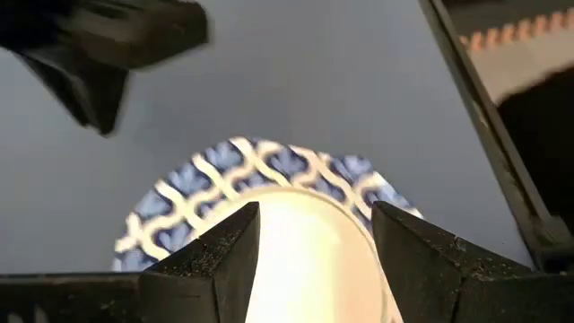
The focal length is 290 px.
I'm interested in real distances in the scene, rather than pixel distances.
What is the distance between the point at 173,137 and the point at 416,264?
0.243 m

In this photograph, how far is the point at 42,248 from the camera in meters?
0.237

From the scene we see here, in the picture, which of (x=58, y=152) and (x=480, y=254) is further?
(x=58, y=152)

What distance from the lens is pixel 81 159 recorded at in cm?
27.1

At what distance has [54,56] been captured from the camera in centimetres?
12.9

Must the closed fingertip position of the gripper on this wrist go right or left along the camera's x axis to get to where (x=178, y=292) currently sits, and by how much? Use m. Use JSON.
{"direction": "left", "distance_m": 0.027}

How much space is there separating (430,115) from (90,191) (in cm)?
30.2

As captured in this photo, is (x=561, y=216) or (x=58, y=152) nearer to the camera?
(x=561, y=216)

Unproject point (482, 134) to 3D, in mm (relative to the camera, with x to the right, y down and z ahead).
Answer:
(150, -23, 223)

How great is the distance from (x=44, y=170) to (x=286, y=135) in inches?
9.18

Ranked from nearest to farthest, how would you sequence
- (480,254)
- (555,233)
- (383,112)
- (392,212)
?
(480,254)
(392,212)
(555,233)
(383,112)

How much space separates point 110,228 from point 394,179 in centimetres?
22.9

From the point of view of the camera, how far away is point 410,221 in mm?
86

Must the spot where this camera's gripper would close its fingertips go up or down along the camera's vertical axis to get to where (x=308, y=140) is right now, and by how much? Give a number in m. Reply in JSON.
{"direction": "up", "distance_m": 0.039}

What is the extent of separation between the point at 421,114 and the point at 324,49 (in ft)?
0.392

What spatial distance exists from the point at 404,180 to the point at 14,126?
38.7cm

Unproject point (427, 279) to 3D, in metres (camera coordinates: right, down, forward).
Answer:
(0.034, 0.028, 0.071)

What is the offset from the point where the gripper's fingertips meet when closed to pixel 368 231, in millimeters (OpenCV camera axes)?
(42, 26, 83)

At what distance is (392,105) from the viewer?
0.252 m

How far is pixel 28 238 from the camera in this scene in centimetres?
24.3

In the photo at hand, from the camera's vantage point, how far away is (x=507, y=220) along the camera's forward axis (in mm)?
194

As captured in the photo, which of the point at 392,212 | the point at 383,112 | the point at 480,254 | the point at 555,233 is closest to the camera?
the point at 480,254

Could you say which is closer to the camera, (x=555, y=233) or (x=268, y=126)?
(x=555, y=233)

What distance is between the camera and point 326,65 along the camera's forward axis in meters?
0.285

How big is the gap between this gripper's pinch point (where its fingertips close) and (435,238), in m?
0.045

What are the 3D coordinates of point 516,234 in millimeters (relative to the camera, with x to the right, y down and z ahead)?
(149, 46, 188)

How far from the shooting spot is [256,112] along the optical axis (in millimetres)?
270
